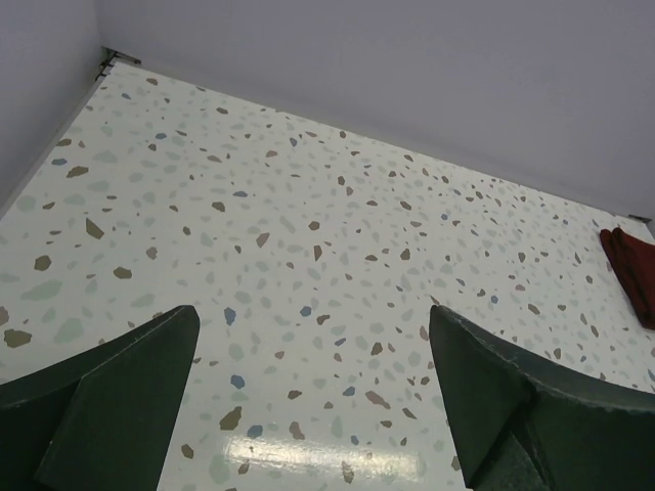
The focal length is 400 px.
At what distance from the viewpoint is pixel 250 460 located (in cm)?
36.4

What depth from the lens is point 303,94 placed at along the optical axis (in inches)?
27.47

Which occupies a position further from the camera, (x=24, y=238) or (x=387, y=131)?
(x=387, y=131)

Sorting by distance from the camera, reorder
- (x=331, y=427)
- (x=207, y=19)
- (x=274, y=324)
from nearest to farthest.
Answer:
(x=331, y=427) → (x=274, y=324) → (x=207, y=19)

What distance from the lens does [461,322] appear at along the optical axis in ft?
0.398

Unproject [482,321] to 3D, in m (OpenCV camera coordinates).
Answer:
(0.208, 0.102, 0.556)

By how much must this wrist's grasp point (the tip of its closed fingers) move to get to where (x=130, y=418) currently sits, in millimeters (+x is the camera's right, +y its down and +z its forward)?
(-42, 18, -50)

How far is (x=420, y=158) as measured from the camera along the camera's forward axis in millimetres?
742

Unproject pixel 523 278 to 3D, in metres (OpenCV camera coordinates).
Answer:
(0.305, 0.048, 0.638)

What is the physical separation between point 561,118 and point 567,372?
2.544 feet

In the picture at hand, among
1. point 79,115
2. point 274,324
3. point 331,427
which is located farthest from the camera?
point 79,115

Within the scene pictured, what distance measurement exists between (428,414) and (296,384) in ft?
0.510

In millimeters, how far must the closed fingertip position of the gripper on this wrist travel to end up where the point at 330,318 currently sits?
336

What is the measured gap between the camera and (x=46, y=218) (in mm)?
435

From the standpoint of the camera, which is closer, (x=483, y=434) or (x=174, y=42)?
(x=483, y=434)

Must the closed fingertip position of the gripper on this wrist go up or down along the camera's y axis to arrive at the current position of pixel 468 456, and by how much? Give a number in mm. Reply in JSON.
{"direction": "down", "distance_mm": 33}

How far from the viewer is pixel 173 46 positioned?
636 millimetres

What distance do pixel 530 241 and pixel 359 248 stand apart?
1.121 ft

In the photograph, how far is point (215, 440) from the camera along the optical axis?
0.364m

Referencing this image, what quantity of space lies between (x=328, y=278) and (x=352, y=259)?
52mm

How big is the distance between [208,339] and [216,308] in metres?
0.037

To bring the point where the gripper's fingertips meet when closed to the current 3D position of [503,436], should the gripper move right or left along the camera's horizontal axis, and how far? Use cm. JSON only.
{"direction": "right", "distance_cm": 4.5}

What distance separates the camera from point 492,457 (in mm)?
93

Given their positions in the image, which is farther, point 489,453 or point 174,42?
point 174,42

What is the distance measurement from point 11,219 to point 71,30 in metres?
0.291

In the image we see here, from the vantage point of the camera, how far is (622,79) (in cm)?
65.7

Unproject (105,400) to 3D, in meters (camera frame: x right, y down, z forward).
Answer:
(-0.050, 0.033, 0.087)
